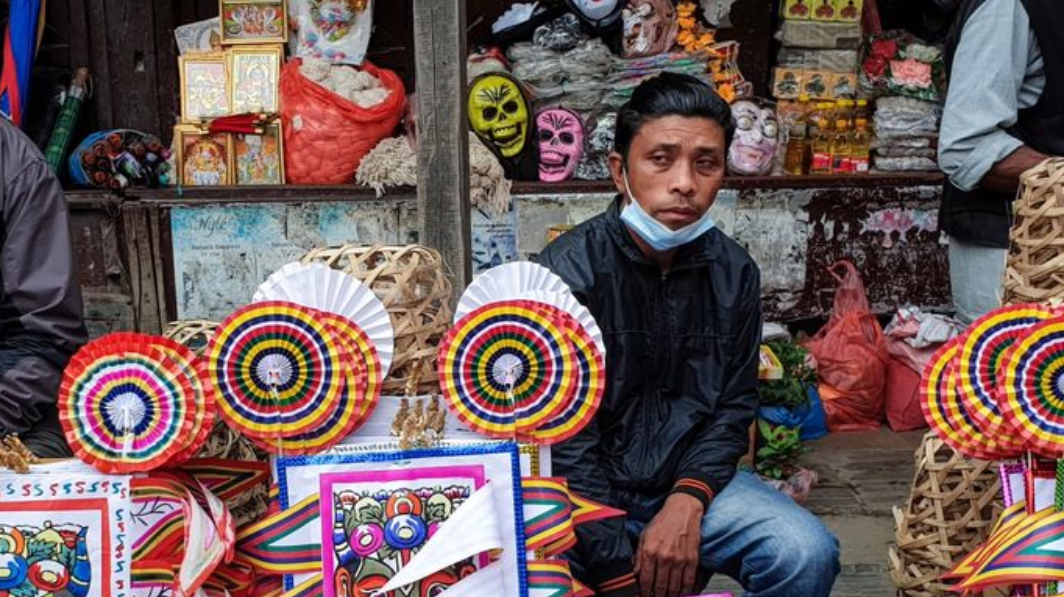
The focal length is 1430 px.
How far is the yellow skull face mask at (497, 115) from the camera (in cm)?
568.4
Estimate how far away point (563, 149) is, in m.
5.73
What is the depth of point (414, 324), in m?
2.50
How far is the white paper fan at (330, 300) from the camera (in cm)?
231.8
